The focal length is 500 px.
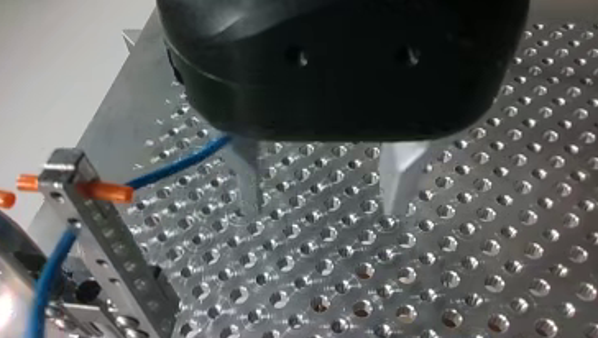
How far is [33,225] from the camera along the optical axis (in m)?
0.286

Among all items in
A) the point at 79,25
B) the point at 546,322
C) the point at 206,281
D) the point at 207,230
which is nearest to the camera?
the point at 546,322

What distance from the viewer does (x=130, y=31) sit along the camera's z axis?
0.438 metres

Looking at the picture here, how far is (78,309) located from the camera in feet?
0.369

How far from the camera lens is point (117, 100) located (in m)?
0.353

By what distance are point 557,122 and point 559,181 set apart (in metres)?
0.047

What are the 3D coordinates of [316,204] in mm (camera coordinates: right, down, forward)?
(10, 20, 278)

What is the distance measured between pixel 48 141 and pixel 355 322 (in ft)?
0.810

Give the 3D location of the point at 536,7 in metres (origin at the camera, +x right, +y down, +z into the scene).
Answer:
(0.177, -0.121, 0.380)

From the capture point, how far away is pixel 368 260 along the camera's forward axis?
0.252 m

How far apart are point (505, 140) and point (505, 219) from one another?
0.189 feet

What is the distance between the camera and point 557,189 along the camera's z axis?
0.274 m

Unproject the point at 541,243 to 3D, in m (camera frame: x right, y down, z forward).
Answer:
(0.119, 0.037, 0.250)

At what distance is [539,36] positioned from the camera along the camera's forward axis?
0.357 meters

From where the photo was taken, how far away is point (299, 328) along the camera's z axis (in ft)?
0.761

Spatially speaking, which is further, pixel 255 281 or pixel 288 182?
pixel 288 182

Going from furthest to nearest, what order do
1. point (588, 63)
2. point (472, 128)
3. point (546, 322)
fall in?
point (588, 63), point (472, 128), point (546, 322)

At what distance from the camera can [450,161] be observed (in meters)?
0.290

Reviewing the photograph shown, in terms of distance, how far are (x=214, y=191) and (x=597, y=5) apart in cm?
31.2

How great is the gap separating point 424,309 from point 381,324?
2.1 centimetres

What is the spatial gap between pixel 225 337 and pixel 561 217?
0.587ft

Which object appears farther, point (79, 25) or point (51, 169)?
point (79, 25)

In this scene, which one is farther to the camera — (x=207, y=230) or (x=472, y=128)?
(x=472, y=128)
